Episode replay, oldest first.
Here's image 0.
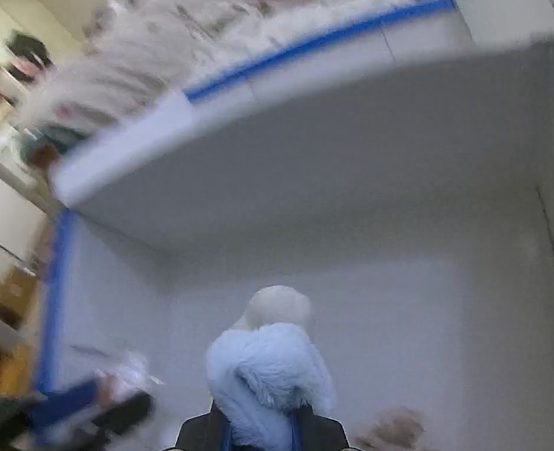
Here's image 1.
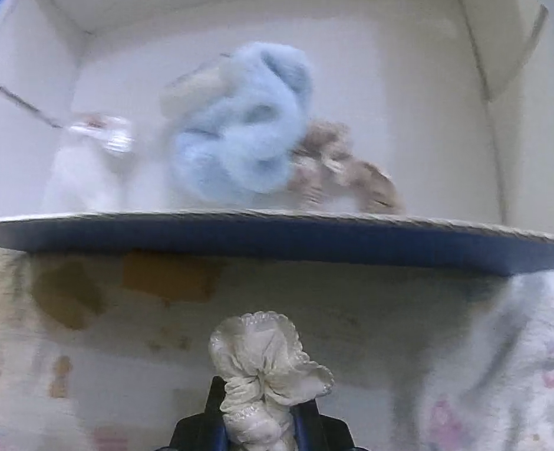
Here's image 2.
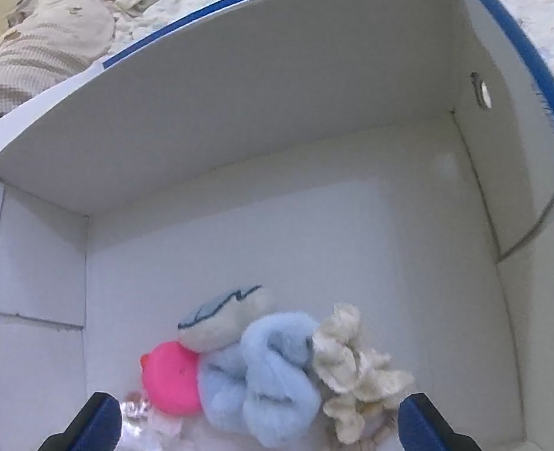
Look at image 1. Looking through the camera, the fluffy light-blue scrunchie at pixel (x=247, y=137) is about fifteen centimetres away.
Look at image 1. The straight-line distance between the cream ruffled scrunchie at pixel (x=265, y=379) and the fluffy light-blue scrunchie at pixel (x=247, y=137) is ten centimetres.
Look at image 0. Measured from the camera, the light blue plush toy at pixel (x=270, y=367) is ten centimetres away.
